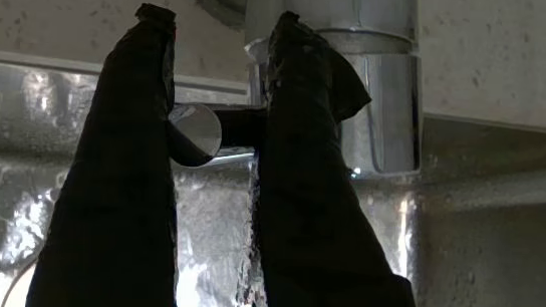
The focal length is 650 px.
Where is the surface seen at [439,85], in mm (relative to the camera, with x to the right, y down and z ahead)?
(61, -26, 263)

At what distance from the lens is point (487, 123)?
274 millimetres

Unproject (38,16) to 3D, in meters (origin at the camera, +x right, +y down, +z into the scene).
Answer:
(-0.073, -0.043, 0.195)

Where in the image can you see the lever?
(198,132)

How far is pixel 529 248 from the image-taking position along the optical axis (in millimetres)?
435

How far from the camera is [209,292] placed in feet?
1.424

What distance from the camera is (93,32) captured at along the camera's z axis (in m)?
0.202

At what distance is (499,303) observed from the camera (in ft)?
1.481

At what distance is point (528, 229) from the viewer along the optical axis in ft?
1.426

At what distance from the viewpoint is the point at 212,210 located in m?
0.427

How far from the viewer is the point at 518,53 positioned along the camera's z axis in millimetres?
277
